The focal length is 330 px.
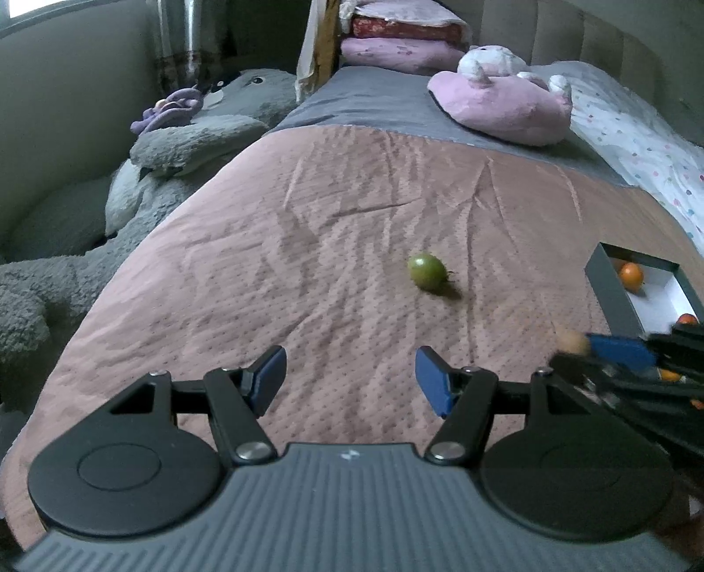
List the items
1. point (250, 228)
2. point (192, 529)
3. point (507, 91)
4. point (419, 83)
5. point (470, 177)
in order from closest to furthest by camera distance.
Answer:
point (192, 529)
point (250, 228)
point (470, 177)
point (507, 91)
point (419, 83)

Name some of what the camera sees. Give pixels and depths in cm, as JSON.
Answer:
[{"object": "brown fruit", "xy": [572, 341], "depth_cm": 17.0}, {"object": "pink plush toy", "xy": [505, 99], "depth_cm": 52.2}, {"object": "grey plush toy", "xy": [198, 136], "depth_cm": 70.2}, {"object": "box", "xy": [609, 290], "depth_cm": 26.7}, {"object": "small green fruit", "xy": [426, 271], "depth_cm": 28.0}]

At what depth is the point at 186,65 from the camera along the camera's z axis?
3.313 feet

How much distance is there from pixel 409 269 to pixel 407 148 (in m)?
0.279

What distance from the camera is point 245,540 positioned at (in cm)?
3.7

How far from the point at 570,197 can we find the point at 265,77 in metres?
1.191

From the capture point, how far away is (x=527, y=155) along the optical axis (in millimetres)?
550

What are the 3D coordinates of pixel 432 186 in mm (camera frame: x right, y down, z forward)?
(106, -117, 410)

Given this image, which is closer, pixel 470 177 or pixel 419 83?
pixel 470 177

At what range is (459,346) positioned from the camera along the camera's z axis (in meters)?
0.250

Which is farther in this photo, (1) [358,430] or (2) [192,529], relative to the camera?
(1) [358,430]

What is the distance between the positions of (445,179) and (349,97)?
0.439 meters

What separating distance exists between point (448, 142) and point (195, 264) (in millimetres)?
452

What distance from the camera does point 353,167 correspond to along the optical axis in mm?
421

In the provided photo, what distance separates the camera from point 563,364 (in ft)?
0.516

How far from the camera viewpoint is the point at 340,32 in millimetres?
1020

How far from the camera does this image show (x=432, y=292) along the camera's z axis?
287 mm

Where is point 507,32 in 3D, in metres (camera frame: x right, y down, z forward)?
(0.868, -1.351, 1.297)
